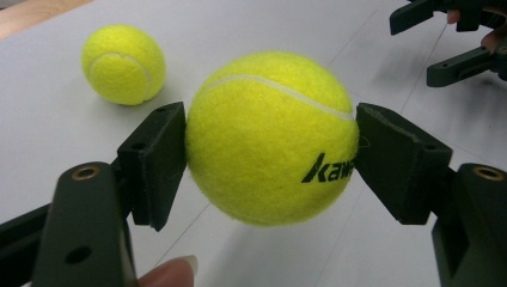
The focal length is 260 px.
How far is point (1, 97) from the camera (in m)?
0.237
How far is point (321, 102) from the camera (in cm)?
7.1
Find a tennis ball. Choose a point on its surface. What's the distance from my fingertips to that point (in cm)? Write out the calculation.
Where the fingertips would meet: at (264, 132), depth ≈ 10.8 cm
Tennis ball: at (272, 138), depth ≈ 6.7 cm
Ahead = object depth - fingertip depth = 6.7 - 10.8 = -4.1 cm
Right of the fingertips ≈ 0.0 cm
Down from the fingertips ≈ 0.3 cm
Straight-line distance = √(ahead² + right² + down²) = √((-4.1)² + 0.0² + 0.3²) = 4.1 cm
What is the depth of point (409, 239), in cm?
19.4
